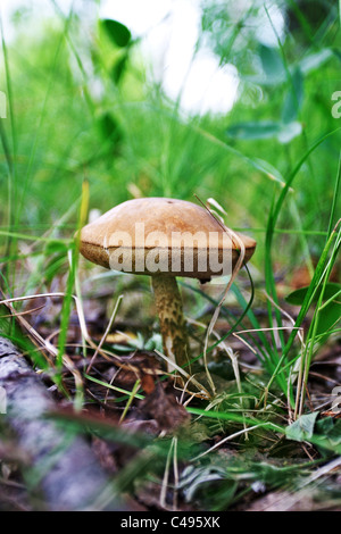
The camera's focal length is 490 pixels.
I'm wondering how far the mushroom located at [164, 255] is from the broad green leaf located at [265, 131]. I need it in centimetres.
14.8 cm
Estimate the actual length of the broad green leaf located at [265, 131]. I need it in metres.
0.047 m
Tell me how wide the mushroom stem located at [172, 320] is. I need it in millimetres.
11 mm
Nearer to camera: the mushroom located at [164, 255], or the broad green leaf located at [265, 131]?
The mushroom
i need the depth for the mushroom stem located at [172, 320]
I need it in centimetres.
23.8 cm
